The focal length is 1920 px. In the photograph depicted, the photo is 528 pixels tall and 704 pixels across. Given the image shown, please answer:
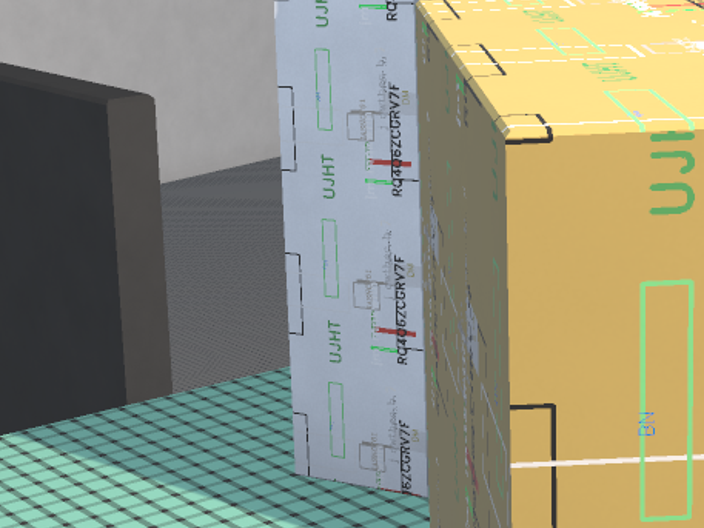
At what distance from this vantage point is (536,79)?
29.9 cm

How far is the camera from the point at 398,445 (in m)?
0.654

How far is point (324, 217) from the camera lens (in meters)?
0.648

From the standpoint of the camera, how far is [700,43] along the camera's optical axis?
330mm

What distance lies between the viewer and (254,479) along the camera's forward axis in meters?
0.677

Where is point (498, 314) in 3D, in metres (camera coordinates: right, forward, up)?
(0.021, 0.275, -0.007)

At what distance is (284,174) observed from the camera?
2.140ft

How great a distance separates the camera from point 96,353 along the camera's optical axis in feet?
5.683

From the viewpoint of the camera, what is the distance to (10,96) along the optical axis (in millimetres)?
1788

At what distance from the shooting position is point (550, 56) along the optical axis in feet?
1.058

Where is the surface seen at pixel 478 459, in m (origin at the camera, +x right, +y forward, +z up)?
(0.021, 0.315, -0.032)

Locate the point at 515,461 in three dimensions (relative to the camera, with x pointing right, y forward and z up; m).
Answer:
(0.023, 0.268, -0.027)
